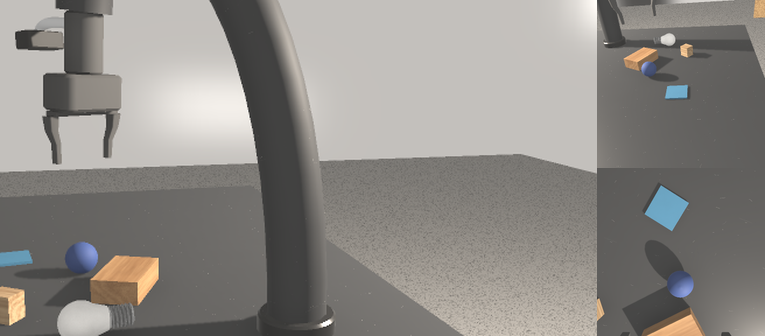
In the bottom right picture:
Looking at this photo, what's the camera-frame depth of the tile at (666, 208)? 288 millimetres
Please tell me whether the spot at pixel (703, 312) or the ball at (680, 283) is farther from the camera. the spot at pixel (703, 312)
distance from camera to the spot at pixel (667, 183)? 289 millimetres
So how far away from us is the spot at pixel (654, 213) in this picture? 289 millimetres
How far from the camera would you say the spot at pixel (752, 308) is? 304 millimetres
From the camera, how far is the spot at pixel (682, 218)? 293 millimetres
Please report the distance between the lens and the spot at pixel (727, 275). 300 millimetres
